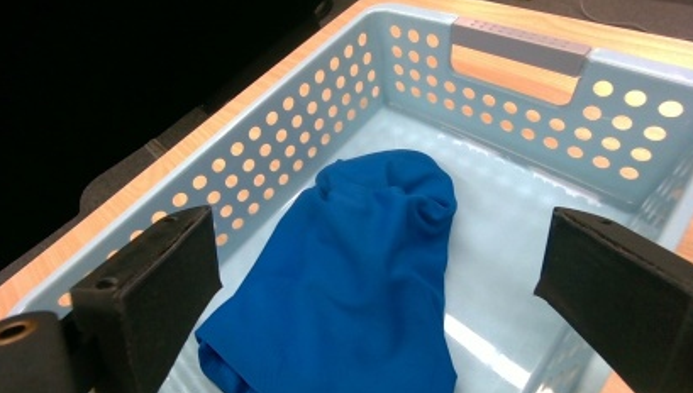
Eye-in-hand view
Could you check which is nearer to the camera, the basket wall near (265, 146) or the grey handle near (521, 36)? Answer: the grey handle
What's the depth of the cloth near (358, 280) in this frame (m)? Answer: 0.18 m
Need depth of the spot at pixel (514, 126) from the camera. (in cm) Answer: 24 cm
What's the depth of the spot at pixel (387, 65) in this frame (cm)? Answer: 28 cm
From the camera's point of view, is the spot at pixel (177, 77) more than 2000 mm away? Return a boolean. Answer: false
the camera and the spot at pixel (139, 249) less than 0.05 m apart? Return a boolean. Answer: false
